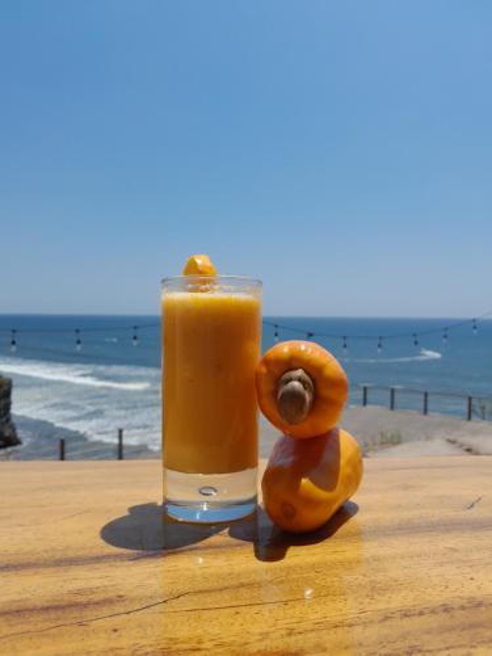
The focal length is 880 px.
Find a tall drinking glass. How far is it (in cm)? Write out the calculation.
Location: (210, 396)
Endpoints: (210, 276), (210, 520)
Span in the image = 520 - 276 = 244 px
True span ≈ 15.4 cm
Depth = focal length * true span / span in the image = 880 * 15.4 / 244 = 55.5 cm
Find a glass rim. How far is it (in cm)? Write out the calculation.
Location: (210, 278)
Endpoints: (162, 278), (261, 282)
Span in the image = sqrt((261 - 162)^2 + (282 - 278)^2) = 99 px
True span ≈ 6.3 cm
Depth = focal length * true span / span in the image = 880 * 6.3 / 99 = 56.0 cm
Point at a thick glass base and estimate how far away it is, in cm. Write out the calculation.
Location: (209, 496)
Endpoints: (164, 497), (255, 495)
Span in the image = sqrt((255 - 164)^2 + (497 - 495)^2) = 91 px
True span ≈ 5.6 cm
Depth = focal length * true span / span in the image = 880 * 5.6 / 91 = 54.2 cm
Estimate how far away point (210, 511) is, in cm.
54.4
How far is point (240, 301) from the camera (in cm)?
56.6
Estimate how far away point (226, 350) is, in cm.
55.5
